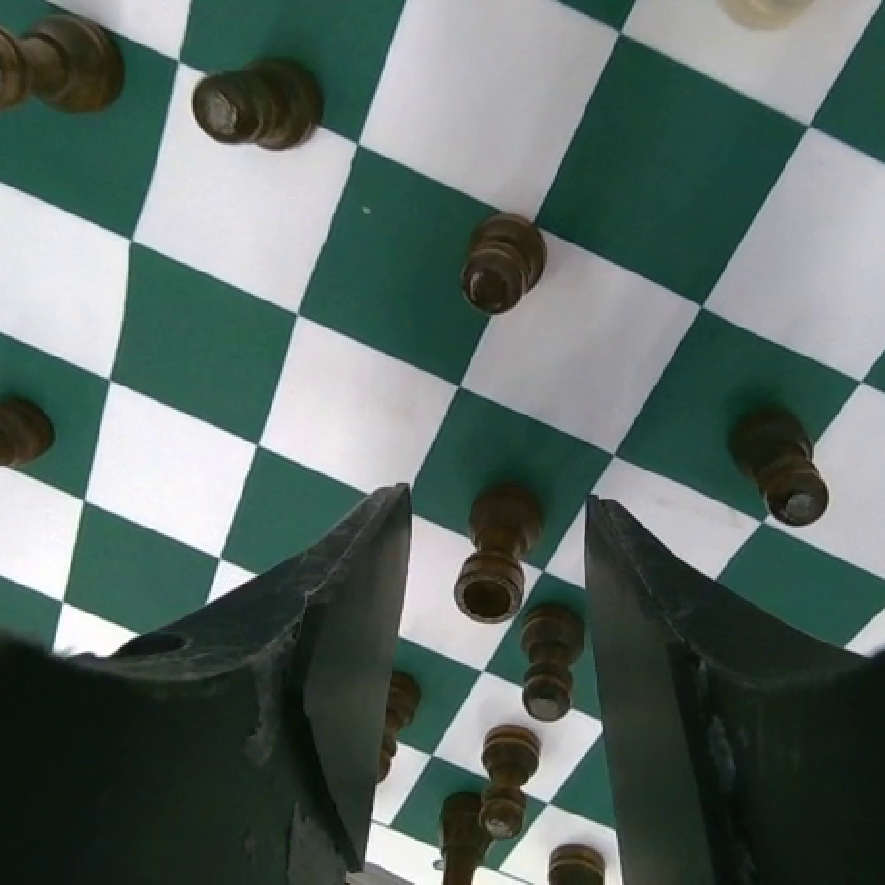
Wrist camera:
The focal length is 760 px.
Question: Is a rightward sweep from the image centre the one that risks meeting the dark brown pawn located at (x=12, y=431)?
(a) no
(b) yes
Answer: a

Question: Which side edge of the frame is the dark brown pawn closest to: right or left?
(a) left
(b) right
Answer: a

